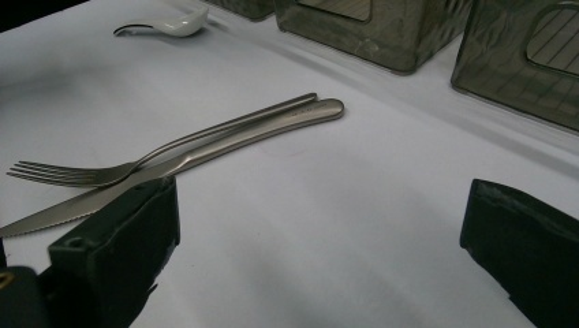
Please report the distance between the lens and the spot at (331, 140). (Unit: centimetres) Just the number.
18.5
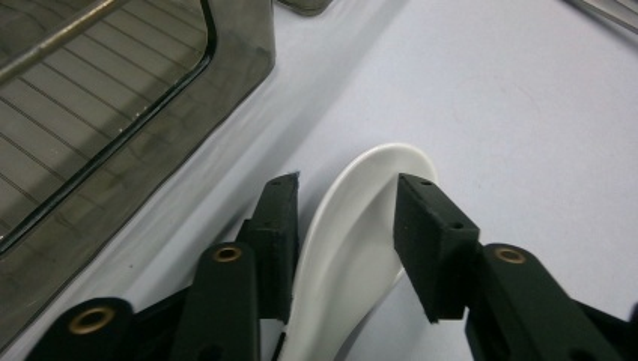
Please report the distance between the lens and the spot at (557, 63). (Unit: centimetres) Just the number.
15.4
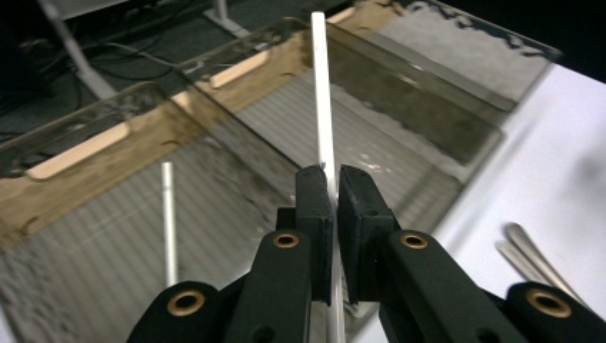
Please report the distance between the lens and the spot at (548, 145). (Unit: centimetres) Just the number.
35.8
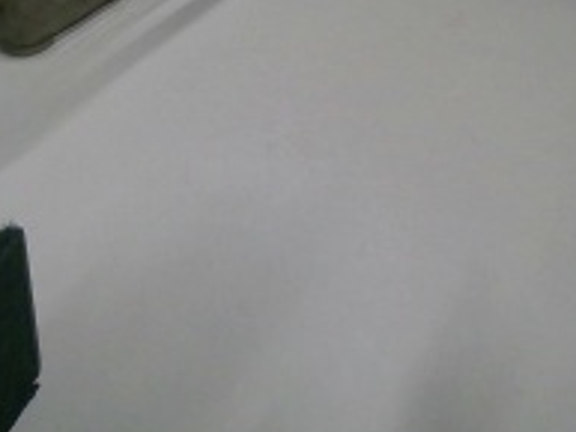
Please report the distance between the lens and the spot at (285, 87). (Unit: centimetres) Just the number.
22.8
